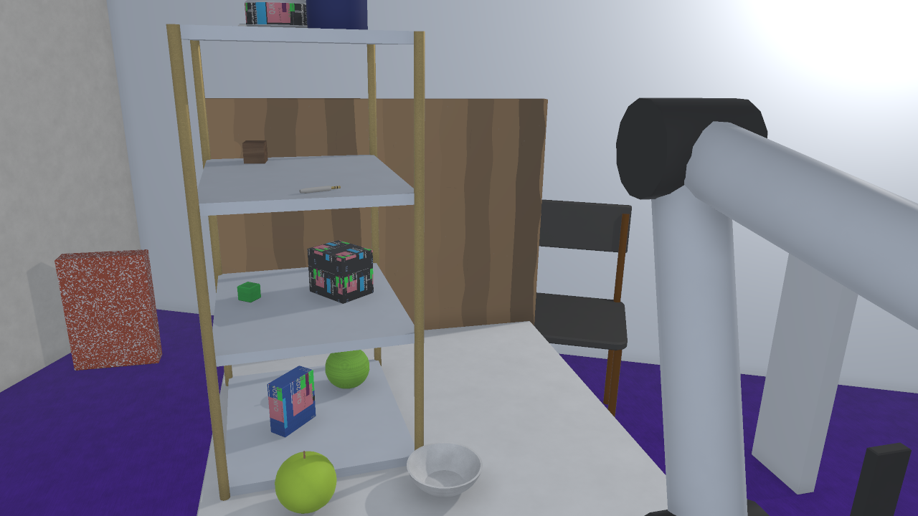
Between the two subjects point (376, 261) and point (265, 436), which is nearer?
point (265, 436)

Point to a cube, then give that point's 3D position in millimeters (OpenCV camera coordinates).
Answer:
[249,292], at (-314, 51, 967)

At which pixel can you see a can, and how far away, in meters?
(276,13), 0.782 meters

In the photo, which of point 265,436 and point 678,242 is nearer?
point 678,242

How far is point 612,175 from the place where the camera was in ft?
9.32

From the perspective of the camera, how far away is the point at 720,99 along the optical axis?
1.904ft

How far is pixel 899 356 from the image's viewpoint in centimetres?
281.4

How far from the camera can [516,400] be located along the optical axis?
1121mm

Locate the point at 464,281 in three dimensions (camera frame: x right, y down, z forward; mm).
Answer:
(12, 50, 1382)

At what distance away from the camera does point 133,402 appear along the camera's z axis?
8.680 ft

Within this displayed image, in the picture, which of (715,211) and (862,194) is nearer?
(862,194)

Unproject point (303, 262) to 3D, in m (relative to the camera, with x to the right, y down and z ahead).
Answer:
(-0.310, 0.009, 1.283)

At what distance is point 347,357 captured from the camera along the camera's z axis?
1.09m

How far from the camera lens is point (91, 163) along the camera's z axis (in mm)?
3085

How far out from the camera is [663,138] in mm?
548

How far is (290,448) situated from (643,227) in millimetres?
2245

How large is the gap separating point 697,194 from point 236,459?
725 mm

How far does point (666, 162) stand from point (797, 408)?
1.95 meters

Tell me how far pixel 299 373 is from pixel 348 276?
0.17 metres
